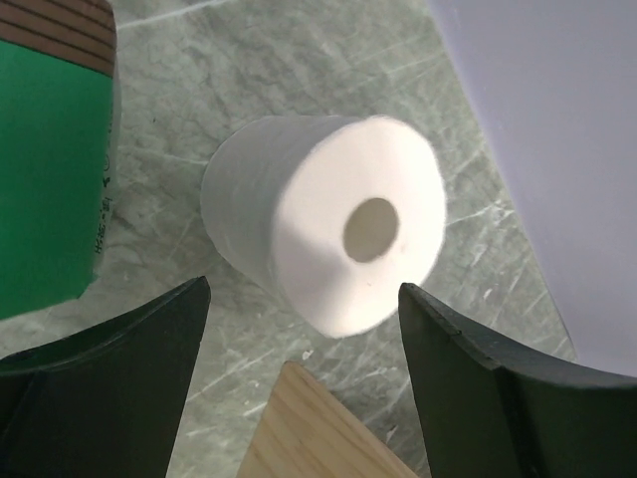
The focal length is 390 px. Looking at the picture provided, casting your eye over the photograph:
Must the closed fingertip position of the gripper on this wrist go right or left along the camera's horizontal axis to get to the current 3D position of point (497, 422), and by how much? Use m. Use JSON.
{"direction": "right", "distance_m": 0.037}

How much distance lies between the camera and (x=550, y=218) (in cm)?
44.2

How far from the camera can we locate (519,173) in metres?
0.415

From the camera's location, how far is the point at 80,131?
12.9 centimetres

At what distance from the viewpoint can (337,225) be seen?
182 millimetres

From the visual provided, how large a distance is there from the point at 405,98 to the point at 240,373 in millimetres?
256

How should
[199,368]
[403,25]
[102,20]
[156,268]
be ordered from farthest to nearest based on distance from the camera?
[403,25] > [199,368] > [156,268] > [102,20]

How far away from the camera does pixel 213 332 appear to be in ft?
0.905

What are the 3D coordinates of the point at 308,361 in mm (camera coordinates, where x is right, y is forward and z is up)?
(-8, 334, -103)

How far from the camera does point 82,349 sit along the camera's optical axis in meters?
0.080

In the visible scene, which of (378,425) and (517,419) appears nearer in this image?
(517,419)

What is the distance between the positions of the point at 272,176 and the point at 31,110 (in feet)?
0.296

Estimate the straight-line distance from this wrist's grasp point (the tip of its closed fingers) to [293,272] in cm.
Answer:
2.7

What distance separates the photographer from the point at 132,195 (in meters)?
0.224

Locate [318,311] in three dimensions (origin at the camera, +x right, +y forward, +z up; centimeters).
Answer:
(0.0, 18.9, -3.4)

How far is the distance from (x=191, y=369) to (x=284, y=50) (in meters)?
0.207

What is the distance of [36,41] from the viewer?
0.359ft

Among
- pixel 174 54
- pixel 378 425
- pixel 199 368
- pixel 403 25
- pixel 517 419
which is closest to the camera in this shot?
pixel 517 419

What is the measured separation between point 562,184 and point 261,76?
322mm

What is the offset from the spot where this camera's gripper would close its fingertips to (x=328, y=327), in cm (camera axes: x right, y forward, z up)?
(1.2, 4.7, -2.5)

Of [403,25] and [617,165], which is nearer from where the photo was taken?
[403,25]

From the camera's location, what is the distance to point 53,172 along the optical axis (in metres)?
0.123

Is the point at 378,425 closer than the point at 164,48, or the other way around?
the point at 164,48

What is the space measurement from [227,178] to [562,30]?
0.837 feet

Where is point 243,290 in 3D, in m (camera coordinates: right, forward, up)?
(-0.053, 0.281, -0.035)

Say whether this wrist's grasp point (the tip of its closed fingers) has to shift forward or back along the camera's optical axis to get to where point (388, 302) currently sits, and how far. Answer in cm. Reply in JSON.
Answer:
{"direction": "forward", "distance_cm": 6.7}

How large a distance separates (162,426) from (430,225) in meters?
0.166
